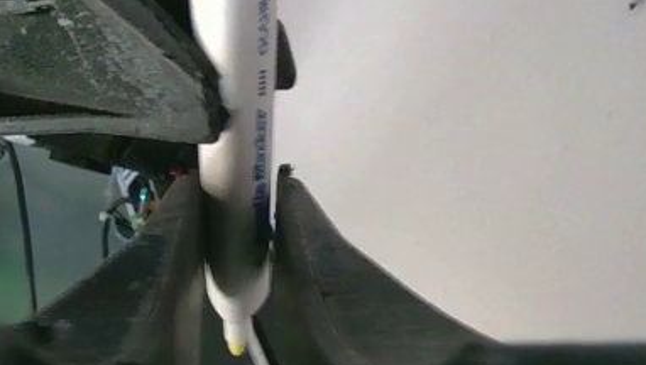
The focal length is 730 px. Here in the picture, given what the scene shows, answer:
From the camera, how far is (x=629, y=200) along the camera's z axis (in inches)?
15.86

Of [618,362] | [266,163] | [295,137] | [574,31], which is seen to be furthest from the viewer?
[295,137]

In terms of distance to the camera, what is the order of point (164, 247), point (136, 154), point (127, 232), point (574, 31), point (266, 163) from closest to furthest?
point (164, 247)
point (266, 163)
point (574, 31)
point (136, 154)
point (127, 232)

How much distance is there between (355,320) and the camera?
0.080 meters

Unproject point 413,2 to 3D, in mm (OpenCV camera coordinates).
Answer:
(64, -130, 523)

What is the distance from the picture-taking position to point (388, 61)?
52.5 cm

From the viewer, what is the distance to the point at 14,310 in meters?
0.776

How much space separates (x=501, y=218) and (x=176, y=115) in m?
0.358

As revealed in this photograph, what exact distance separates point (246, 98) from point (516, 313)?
351 mm

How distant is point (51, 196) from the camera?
2.571 feet

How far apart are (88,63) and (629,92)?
36.2 centimetres

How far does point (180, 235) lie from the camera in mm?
106

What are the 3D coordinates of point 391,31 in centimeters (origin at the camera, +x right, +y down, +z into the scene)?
(4.9, -11.0, 52.9)

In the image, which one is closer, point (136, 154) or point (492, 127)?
point (492, 127)

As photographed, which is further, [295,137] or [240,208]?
[295,137]

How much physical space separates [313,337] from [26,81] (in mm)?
85

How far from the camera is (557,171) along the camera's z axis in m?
0.430

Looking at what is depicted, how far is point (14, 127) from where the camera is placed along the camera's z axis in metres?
0.133

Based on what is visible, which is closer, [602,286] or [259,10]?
[259,10]

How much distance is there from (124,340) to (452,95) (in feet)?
1.425

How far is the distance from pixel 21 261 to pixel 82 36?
0.744 meters

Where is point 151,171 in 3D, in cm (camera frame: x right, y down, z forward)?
(-15.1, -1.0, 63.1)

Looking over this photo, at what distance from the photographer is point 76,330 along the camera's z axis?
7.2cm
